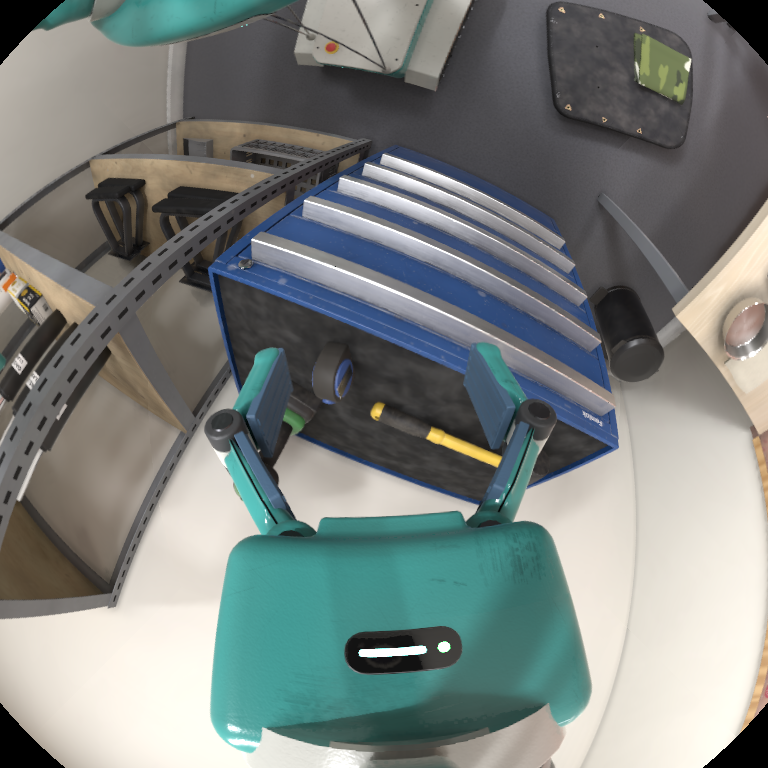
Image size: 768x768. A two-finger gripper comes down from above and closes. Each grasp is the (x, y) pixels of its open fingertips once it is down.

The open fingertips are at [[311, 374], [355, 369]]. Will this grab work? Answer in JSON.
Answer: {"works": true}

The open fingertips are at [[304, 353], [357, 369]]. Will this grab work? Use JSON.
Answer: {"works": true}

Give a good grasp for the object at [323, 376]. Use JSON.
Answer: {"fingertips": [[306, 364], [359, 381]]}

